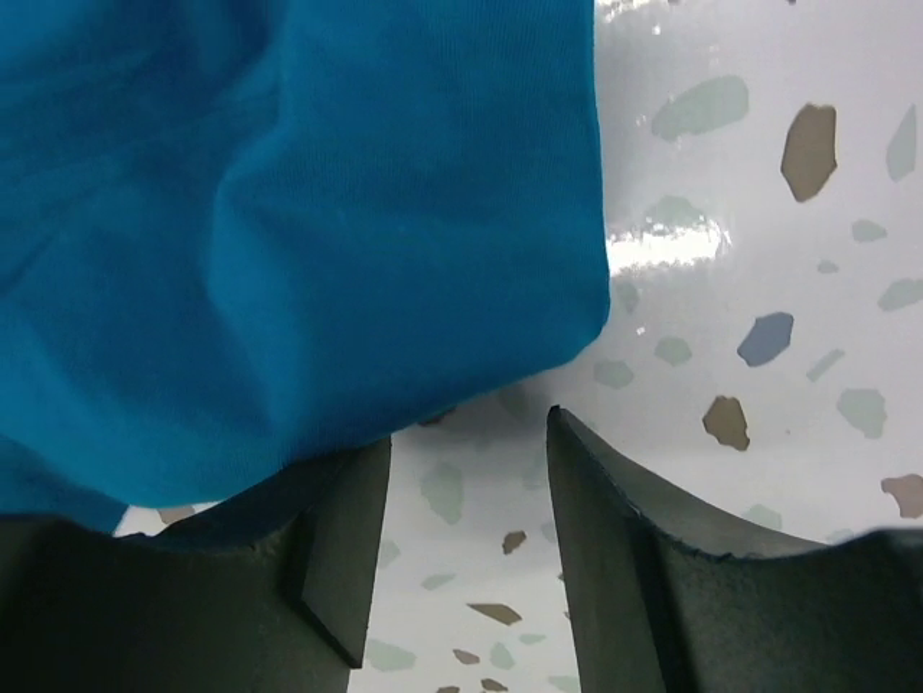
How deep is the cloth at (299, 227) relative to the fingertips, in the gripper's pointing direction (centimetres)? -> 1.2 cm.
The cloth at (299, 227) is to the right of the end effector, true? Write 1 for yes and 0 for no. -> 0
